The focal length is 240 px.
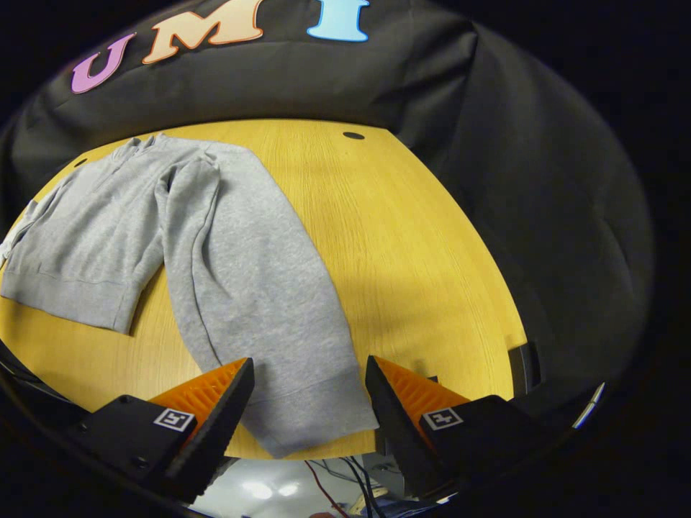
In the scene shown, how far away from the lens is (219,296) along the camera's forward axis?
169 mm

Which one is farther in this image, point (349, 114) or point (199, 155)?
point (349, 114)

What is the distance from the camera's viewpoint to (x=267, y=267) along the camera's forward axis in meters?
0.20

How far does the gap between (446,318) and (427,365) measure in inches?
2.39

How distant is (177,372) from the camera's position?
4.97 inches

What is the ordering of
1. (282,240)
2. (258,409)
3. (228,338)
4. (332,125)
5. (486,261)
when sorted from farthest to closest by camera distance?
(332,125) → (486,261) → (282,240) → (228,338) → (258,409)

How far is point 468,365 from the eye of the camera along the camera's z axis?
0.18m

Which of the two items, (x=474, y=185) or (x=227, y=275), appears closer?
(x=227, y=275)

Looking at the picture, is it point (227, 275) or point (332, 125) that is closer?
point (227, 275)

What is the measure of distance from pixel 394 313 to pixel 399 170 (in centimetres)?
31.8

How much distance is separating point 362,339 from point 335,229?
0.470 feet

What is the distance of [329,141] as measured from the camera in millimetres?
440

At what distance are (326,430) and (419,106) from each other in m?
0.81

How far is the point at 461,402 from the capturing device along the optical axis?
0.08 m

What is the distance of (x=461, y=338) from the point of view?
204 millimetres

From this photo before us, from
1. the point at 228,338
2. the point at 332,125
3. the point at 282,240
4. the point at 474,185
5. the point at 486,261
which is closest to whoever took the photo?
the point at 228,338

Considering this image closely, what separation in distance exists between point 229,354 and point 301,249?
0.419ft

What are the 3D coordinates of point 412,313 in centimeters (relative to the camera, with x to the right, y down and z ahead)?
(6.7, 5.9, 21.3)

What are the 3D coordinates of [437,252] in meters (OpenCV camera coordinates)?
(0.116, -0.010, 0.276)

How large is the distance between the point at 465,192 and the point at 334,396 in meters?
0.75

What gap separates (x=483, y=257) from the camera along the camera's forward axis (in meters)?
0.29

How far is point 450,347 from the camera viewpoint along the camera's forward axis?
195mm

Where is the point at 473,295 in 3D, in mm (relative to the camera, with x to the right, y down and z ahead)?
(154, 47, 244)
